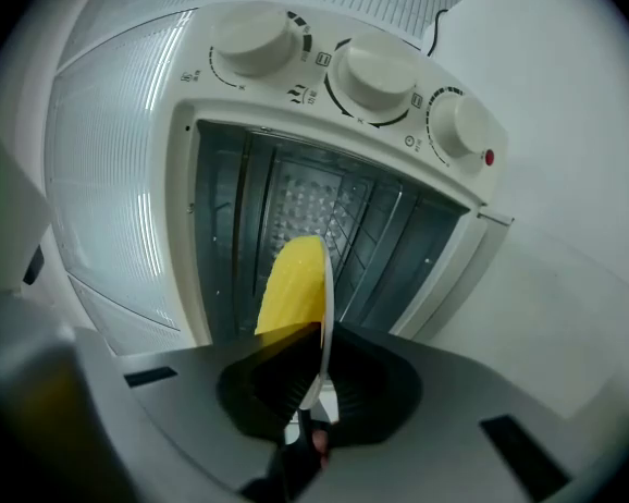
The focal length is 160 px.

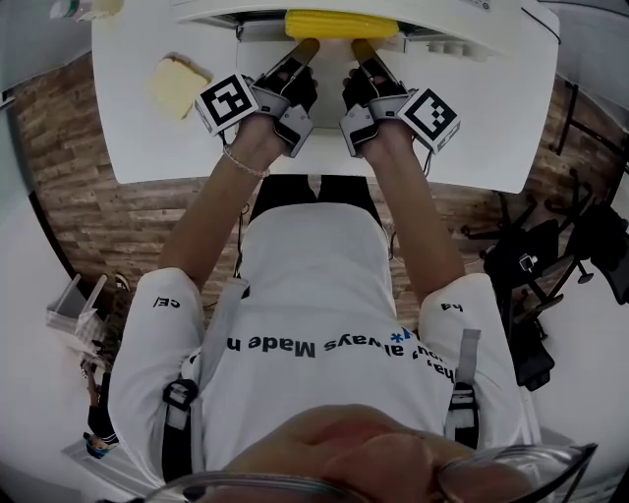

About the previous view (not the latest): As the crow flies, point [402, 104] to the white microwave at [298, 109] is 6.4 cm.
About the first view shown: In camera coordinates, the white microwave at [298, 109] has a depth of 7.6 cm.
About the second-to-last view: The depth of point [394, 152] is 9.1 cm.
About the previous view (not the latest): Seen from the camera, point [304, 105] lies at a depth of 7.5 cm.
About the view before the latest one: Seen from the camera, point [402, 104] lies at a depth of 7.0 cm.
